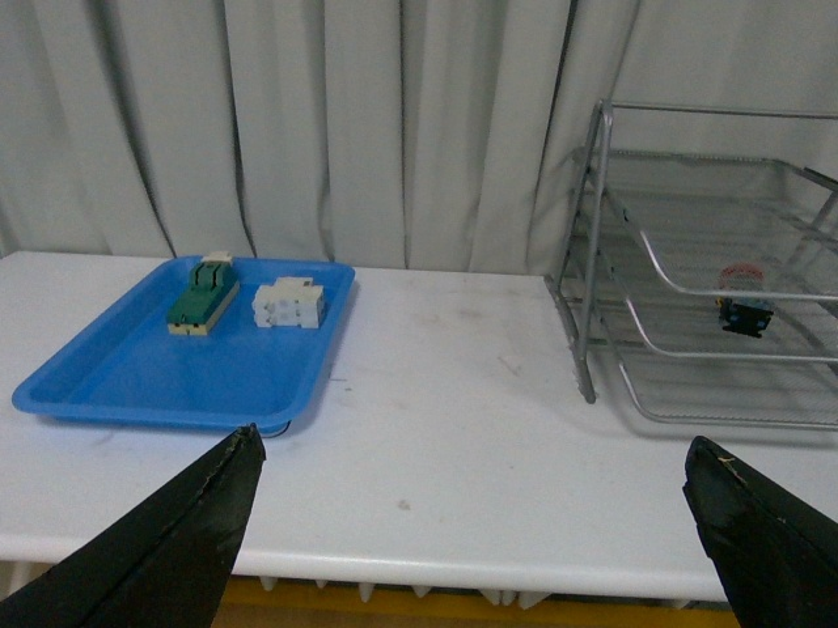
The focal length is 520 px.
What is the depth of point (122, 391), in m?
0.52
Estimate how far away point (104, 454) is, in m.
0.44
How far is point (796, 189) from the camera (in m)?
0.64
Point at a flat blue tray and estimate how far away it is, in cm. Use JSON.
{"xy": [106, 380], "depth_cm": 53.0}
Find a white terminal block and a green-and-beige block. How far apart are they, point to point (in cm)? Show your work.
White terminal block: pixel (288, 302), depth ≈ 60.9 cm
Green-and-beige block: pixel (200, 295), depth ≈ 63.9 cm
Offset in the image plane ≈ 11.6 cm
Depth offset = 63.9 - 60.9 = 3.0 cm
Distance = √(offset in the image plane² + depth offset²) = √(11.6² + 3.0²) = 12.0 cm
